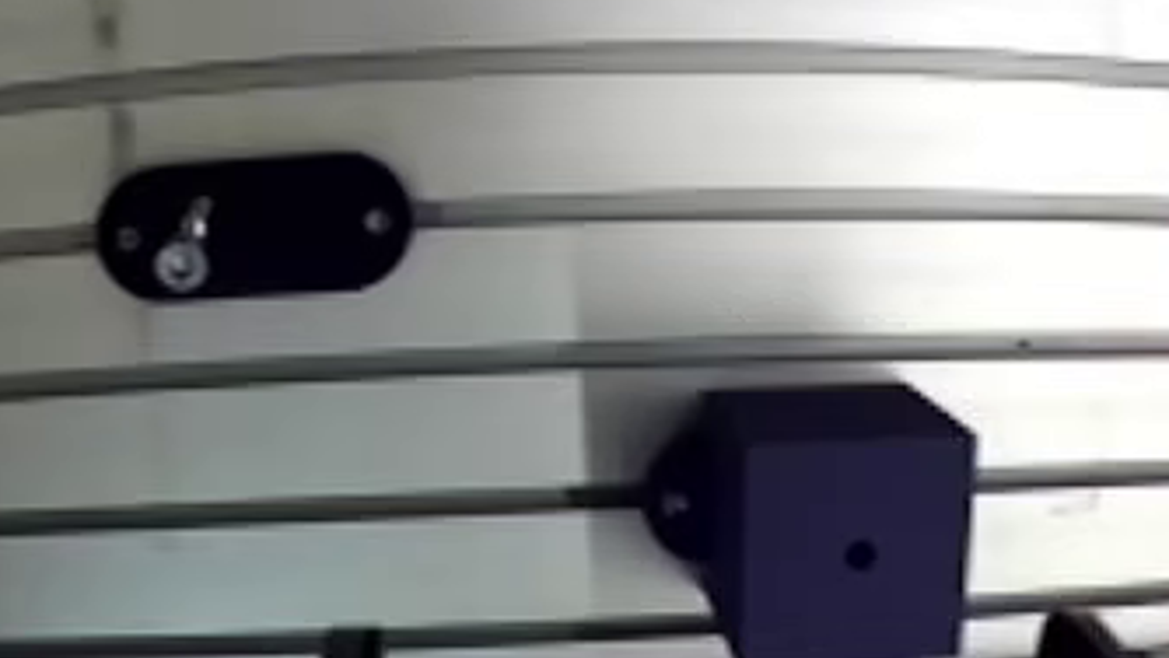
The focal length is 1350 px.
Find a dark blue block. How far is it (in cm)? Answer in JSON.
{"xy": [841, 516], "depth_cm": 39.6}
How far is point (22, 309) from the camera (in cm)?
44.2
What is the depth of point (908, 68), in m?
0.426
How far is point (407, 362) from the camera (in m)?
0.457
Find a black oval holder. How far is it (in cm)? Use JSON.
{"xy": [253, 229], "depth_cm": 42.5}
